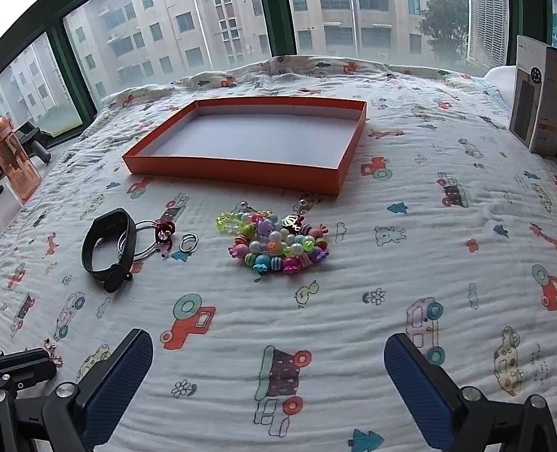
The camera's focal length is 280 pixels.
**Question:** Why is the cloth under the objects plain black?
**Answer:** The cloth isn't plain black; it is white with a colourful printed pattern.

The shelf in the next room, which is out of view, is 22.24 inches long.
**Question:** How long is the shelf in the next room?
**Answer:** The shelf in the next room is 22.24 inches long.

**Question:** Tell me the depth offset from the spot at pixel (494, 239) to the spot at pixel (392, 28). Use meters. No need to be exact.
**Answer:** The gap is 0.30 metres.

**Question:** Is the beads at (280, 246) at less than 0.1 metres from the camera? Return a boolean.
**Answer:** false

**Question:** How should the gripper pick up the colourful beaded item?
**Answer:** Grip it gently and lift it slowly so the beads don't snag or come apart.

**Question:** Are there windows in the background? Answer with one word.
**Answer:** Yes

